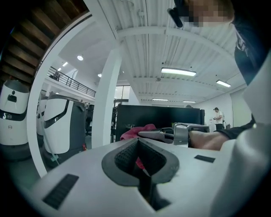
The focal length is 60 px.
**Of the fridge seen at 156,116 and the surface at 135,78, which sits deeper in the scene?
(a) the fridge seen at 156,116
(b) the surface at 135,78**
(b) the surface at 135,78

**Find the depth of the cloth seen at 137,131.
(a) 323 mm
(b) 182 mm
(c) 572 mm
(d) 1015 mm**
(b) 182 mm

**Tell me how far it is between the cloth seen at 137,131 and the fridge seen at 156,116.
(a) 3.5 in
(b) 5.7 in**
(a) 3.5 in

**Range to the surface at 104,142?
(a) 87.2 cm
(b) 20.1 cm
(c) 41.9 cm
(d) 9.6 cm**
(a) 87.2 cm

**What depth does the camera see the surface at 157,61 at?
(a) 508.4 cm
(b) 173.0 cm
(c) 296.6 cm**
(b) 173.0 cm

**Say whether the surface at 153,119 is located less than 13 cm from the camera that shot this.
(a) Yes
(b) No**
(b) No

